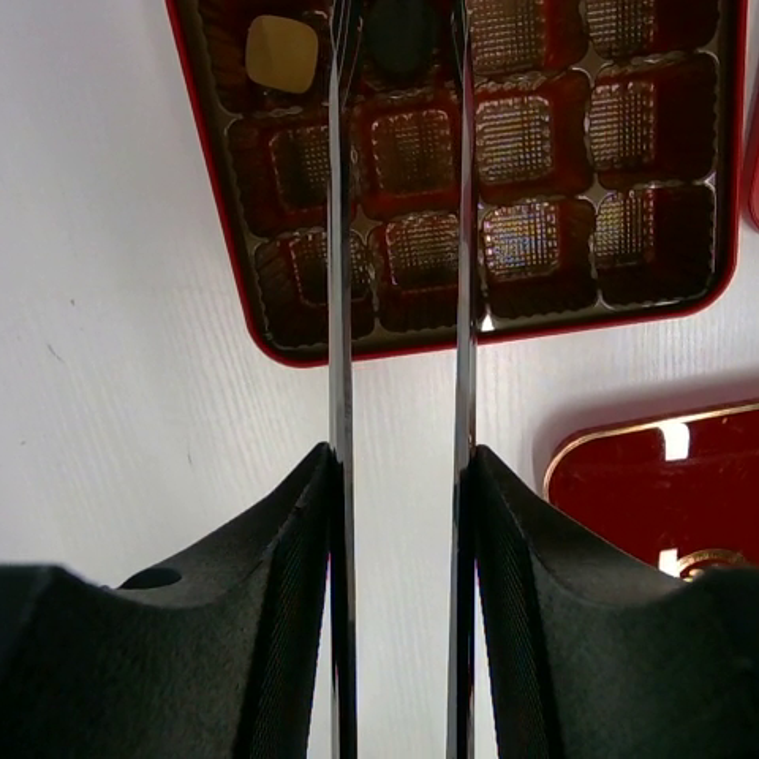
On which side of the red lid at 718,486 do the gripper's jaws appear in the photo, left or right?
Left.
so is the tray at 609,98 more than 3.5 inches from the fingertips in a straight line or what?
Yes.
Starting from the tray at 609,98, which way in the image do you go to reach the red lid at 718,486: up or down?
Down.
